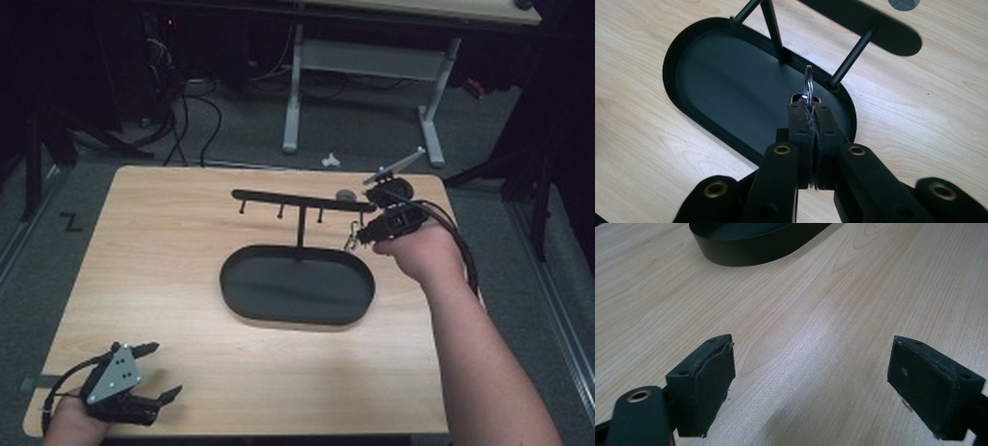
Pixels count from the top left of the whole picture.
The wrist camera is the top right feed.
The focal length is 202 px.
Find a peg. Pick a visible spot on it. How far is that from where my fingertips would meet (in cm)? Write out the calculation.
Where the fingertips would meet: pixel (806, 123), depth: about 11.2 cm
Peg: pixel (851, 56), depth: about 10.4 cm
Ahead = object depth - fingertip depth = 10.4 - 11.2 = -0.8 cm
Right of the fingertips: about 2.3 cm
Down from the fingertips: about -3.5 cm
Total distance = sqrt(ahead^2 + right^2 + down^2) = sqrt((-0.8)^2 + 2.3^2 + (-3.5)^2) = 4.3 cm
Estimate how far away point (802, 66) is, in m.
0.299
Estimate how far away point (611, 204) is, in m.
0.296
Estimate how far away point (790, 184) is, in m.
0.057
